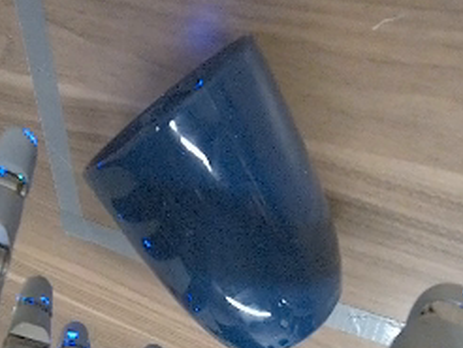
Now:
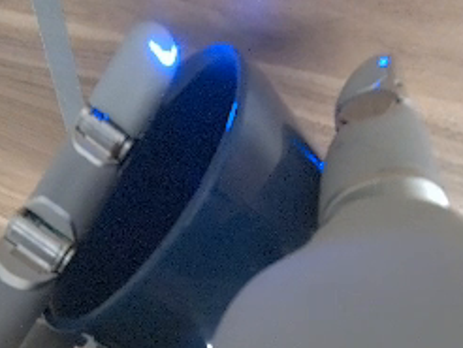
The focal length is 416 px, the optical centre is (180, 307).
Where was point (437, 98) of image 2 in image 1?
[377, 155]
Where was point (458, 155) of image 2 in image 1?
[399, 204]
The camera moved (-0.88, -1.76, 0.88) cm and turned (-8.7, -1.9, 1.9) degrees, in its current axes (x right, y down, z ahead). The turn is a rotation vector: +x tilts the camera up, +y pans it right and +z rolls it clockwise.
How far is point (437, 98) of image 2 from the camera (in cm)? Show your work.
Match in image 1: (377, 155)
Lens distortion: small, but non-square pixels can throw off triangulation
Estimated depth ≈ 16.0 cm
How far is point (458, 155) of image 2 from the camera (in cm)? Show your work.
Match in image 1: (399, 204)
Lens distortion: small, but non-square pixels can throw off triangulation
Estimated depth ≈ 17.1 cm
